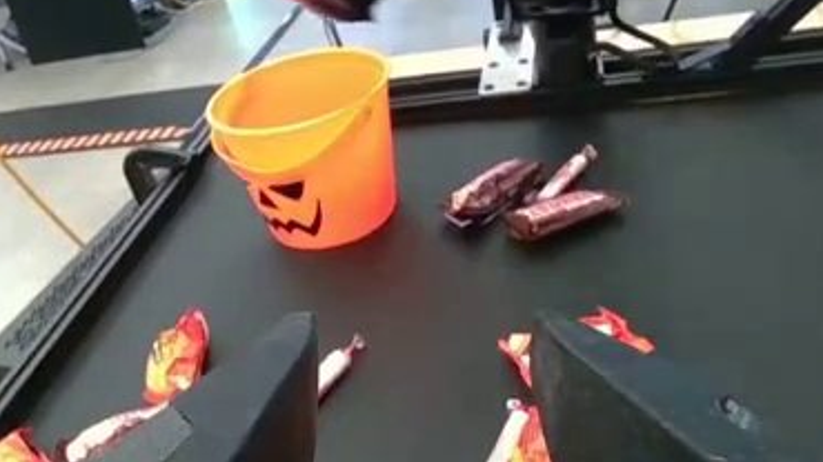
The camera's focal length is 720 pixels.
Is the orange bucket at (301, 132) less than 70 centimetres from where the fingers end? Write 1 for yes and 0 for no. 1
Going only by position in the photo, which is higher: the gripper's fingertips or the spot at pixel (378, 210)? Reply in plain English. In the photo, the spot at pixel (378, 210) appears higher than the gripper's fingertips.
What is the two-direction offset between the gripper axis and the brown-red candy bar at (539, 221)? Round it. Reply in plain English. In the gripper's own frame, pointing the fingers straight at the brown-red candy bar at (539, 221) calls for a shift of 12 centimetres to the right and 11 centimetres down.
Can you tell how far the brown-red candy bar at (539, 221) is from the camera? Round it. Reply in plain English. The brown-red candy bar at (539, 221) has a depth from the camera of 51 centimetres.
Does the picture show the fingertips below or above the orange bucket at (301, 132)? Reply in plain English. In the picture, the fingertips are below the orange bucket at (301, 132).
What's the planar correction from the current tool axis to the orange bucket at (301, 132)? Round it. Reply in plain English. In the tool frame, pointing the fingers straight at the orange bucket at (301, 132) calls for a shift of 5 centimetres to the left and 5 centimetres down.
